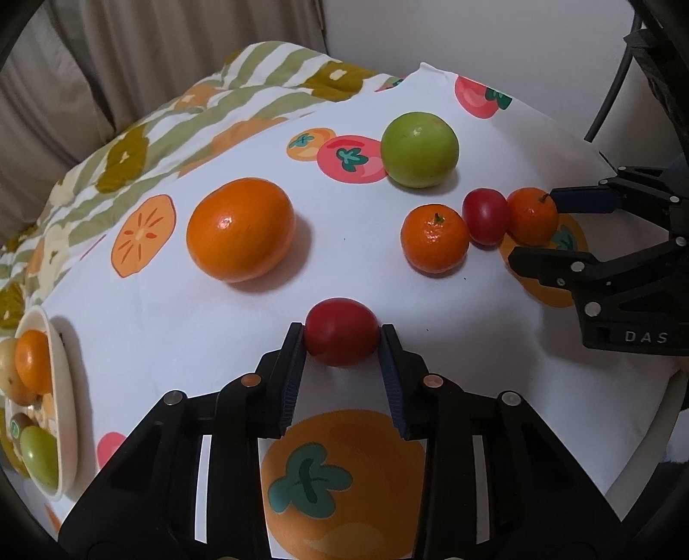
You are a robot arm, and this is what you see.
Is the breadth of the red tomato located at (340, 331) smaller than 1.4 centimetres? -> No.
Could you tell me how far apart the orange fruit located at (240, 230) and the red tomato located at (340, 331) really are? In centimetres, please. No need to be exact. Write numbers in words. -> Six centimetres.
